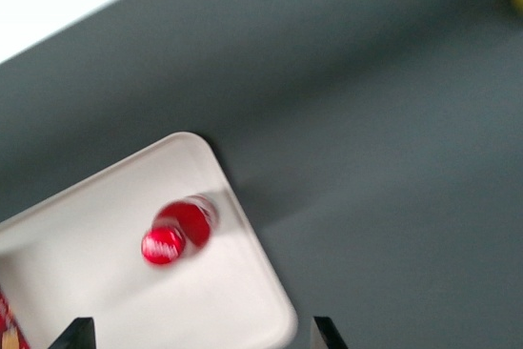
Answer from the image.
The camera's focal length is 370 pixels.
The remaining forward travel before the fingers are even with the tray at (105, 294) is 0.257 m.
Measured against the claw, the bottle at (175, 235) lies left.
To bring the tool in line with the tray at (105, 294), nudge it left.
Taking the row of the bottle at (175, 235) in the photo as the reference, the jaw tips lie below it.
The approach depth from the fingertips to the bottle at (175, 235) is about 0.134 m.
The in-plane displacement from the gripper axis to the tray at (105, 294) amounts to 0.127 m to the left and 0.091 m down.
